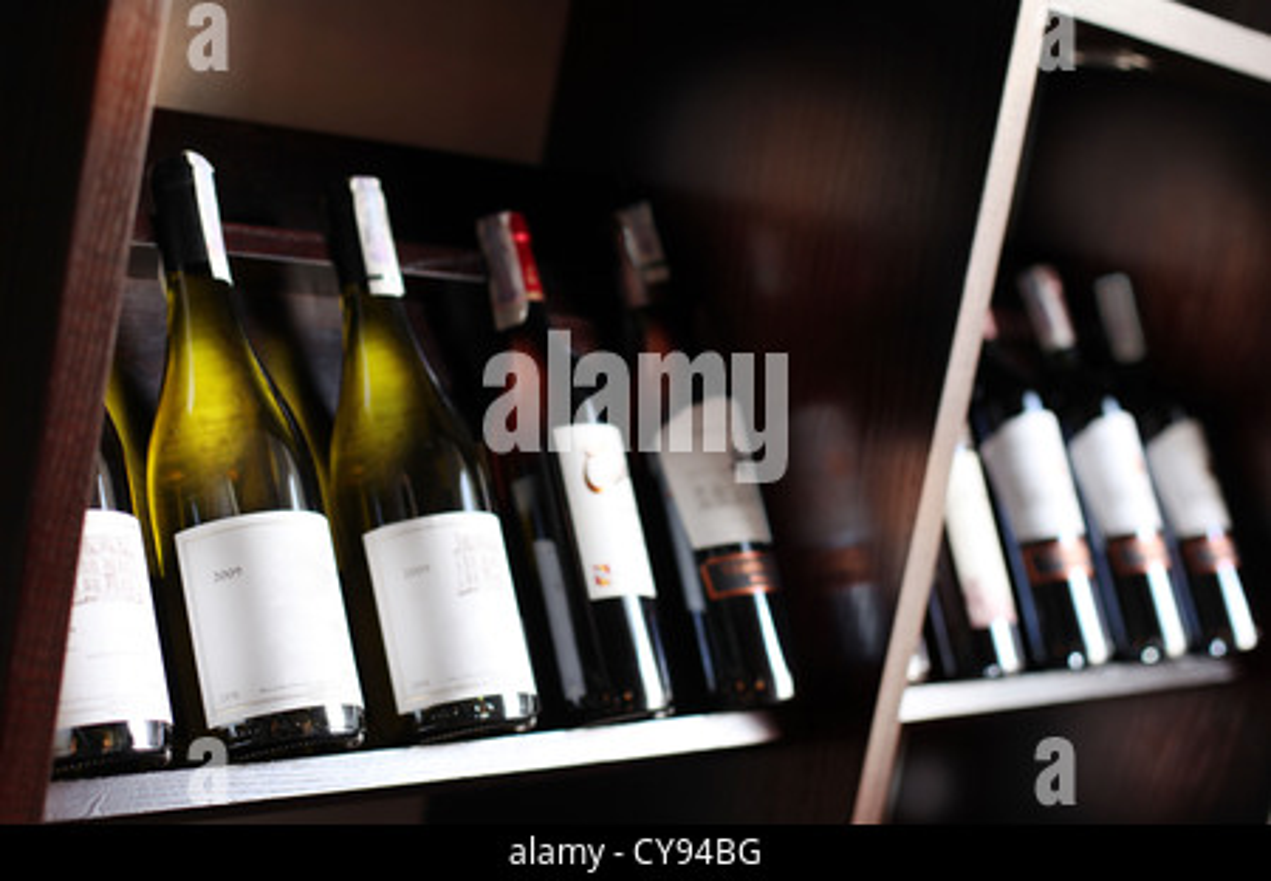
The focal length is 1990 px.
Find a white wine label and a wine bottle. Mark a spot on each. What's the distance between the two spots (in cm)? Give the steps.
White wine label: pixel (266, 614), depth ~ 97.4 cm
Wine bottle: pixel (238, 515), depth ~ 107.3 cm
Offset across the image ~ 5.6 cm
Depth offset = 107.3 - 97.4 = 9.9 cm
Straight-line distance = sqrt(offset across the image**2 + depth offset**2) = sqrt(5.6**2 + 9.9**2) = 11.4 cm
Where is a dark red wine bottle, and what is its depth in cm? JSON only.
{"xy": [569, 501], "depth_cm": 112.3}
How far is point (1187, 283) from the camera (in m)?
1.56
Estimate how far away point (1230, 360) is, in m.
1.54
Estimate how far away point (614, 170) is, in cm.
141.2
